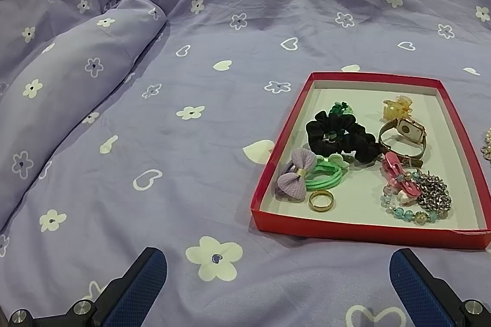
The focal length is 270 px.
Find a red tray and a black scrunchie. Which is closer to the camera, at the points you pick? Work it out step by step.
Red tray: pixel (470, 153), depth ≈ 22.9 cm
Black scrunchie: pixel (340, 136), depth ≈ 29.5 cm
Comparison: 22.9 < 29.5
Answer: red tray
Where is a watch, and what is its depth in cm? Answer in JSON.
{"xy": [405, 134], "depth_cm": 29.3}
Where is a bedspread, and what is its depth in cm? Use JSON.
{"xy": [203, 19], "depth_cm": 55.8}
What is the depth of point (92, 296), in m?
0.184
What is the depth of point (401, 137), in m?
0.302
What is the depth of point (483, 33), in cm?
43.5
